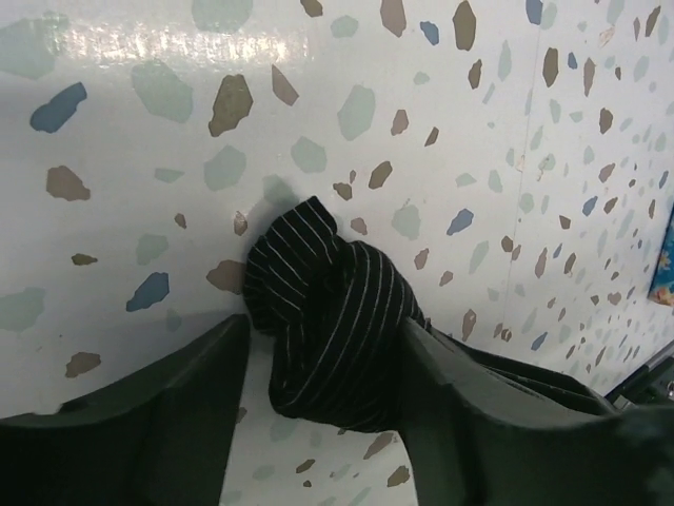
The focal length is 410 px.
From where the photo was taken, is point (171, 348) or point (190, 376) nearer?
point (190, 376)

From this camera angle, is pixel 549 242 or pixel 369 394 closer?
pixel 369 394

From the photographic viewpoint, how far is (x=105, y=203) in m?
0.12

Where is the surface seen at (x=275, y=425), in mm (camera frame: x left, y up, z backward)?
(30, -74, -179)

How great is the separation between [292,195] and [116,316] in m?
0.07

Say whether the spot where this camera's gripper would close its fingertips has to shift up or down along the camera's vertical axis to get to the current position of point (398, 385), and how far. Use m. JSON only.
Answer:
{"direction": "down", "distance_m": 0.020}

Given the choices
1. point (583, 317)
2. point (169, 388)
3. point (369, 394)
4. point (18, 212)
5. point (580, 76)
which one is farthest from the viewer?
point (583, 317)

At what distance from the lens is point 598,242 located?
1.016 feet

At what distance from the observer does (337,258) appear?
0.15 meters

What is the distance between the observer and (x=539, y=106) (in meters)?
0.22

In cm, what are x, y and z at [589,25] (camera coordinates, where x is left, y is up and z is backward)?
(-13.6, 12.8, -22.5)

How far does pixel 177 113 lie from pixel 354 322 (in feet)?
0.28

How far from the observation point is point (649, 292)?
0.41 meters

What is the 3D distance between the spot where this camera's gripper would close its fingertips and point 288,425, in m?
0.06

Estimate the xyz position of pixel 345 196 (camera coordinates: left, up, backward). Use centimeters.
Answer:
(-0.1, 2.4, -16.5)

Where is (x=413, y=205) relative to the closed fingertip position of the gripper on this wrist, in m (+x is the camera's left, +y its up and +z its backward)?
(-0.040, 0.048, -0.039)

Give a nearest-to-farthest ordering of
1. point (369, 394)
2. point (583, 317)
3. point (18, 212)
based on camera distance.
point (18, 212)
point (369, 394)
point (583, 317)

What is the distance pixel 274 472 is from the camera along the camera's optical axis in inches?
7.36

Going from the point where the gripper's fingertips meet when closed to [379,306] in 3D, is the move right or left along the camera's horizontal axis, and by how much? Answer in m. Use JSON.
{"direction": "right", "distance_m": 0.020}

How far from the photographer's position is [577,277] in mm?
305

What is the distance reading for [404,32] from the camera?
159mm

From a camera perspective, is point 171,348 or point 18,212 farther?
point 171,348

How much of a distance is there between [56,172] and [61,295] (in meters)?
0.04

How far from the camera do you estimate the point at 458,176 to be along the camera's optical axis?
199 mm

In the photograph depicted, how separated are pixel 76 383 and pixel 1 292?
0.118 ft

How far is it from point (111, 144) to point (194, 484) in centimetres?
9.2

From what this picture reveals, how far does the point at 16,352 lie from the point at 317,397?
0.09 m
